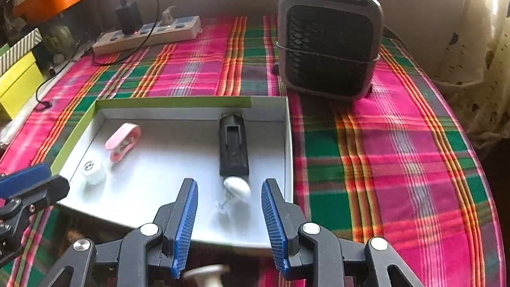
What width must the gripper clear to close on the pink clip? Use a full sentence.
The pink clip measures 2.6 cm across.
